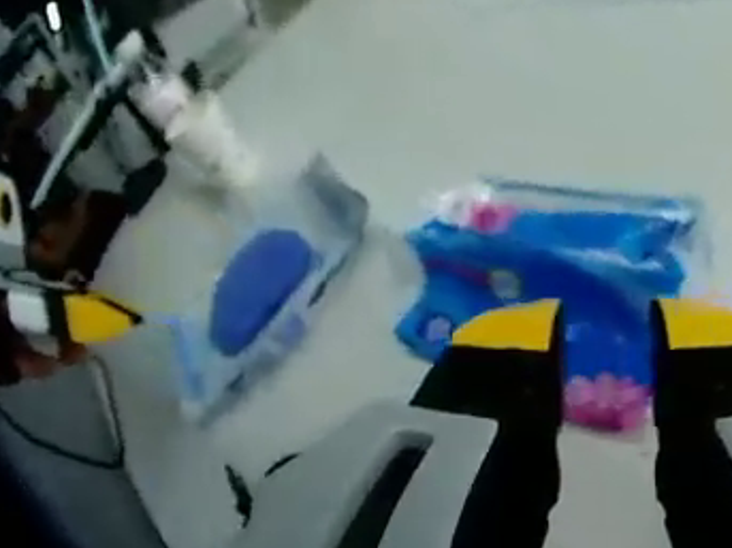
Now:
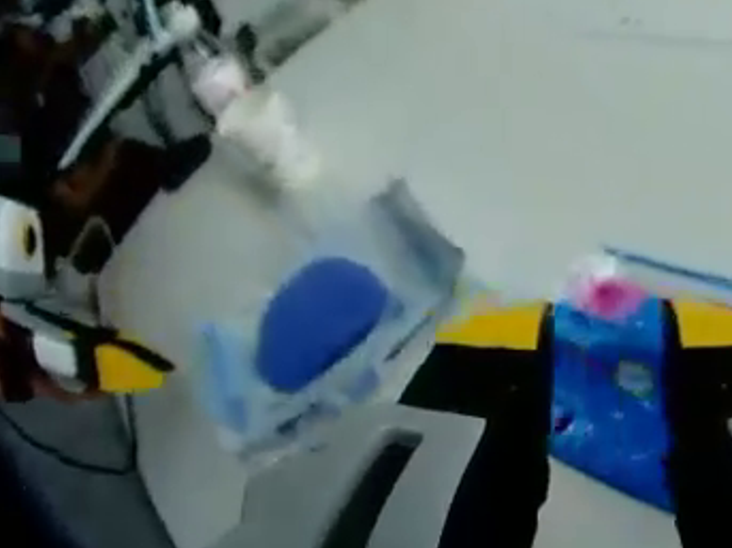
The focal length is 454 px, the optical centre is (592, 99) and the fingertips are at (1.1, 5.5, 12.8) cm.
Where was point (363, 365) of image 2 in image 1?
[291, 313]
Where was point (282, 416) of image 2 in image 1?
[231, 376]
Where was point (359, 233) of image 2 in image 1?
[289, 206]
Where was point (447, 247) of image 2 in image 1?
[354, 197]
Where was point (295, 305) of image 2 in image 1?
[239, 279]
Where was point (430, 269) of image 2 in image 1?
[341, 219]
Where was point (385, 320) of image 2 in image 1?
[309, 273]
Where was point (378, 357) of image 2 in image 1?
[303, 303]
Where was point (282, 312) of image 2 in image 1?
[229, 287]
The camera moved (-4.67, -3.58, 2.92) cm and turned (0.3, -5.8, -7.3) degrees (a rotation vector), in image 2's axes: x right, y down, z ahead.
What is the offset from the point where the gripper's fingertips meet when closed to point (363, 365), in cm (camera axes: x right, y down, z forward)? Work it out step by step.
In image 1: (291, 313)
Lens distortion: too large to triangulate
Depth: about 18.5 cm
Right of the camera: about -12.0 cm
Down from the camera: about 14.0 cm
Offset = (right, down, depth) - fingertips = (-12.0, 14.0, 18.5) - (1.1, 5.5, 12.8) = (-13.1, 8.5, 5.7) cm
Is that point where the fingertips would close? no
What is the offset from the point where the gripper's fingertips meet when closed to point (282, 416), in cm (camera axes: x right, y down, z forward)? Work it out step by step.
In image 1: (231, 376)
Lens distortion: too large to triangulate
Depth: about 15.8 cm
Right of the camera: about -17.1 cm
Down from the camera: about 17.6 cm
Offset = (right, down, depth) - fingertips = (-17.1, 17.6, 15.8) - (1.1, 5.5, 12.8) = (-18.2, 12.1, 3.0) cm
Is that point where the fingertips would close? no
